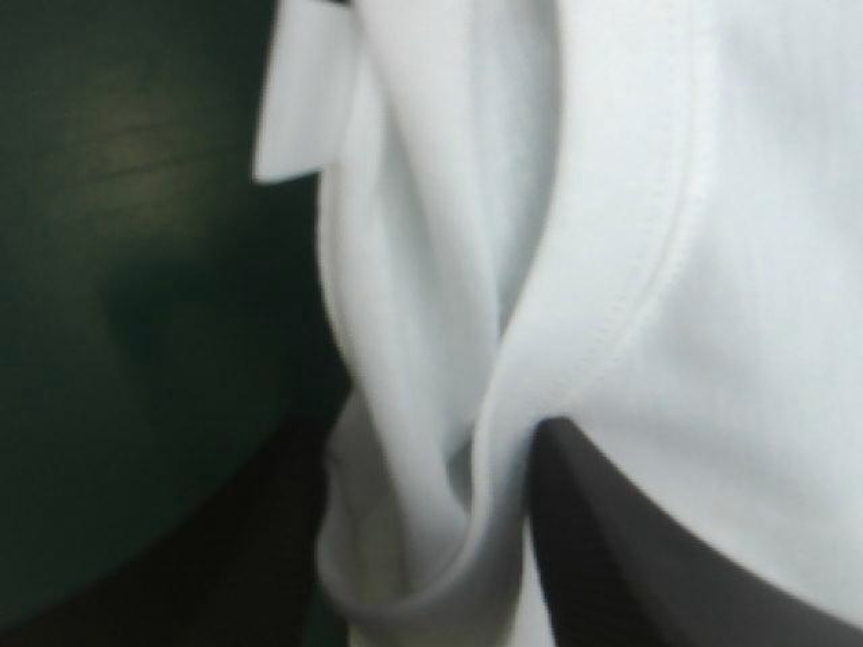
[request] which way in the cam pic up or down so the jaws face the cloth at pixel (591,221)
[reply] up
